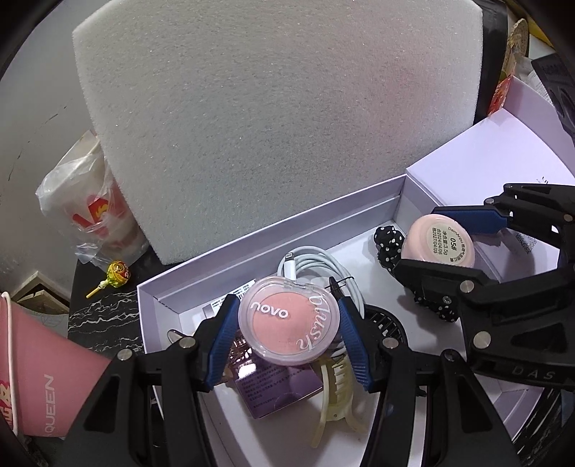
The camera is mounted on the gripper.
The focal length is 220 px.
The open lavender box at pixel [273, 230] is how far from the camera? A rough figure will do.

~14 centimetres

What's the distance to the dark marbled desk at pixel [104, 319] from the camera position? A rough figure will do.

~17 centimetres

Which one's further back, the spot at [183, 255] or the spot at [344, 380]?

the spot at [183, 255]

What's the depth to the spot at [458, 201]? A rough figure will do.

~13 centimetres

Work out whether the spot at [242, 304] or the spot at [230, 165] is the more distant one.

the spot at [230, 165]

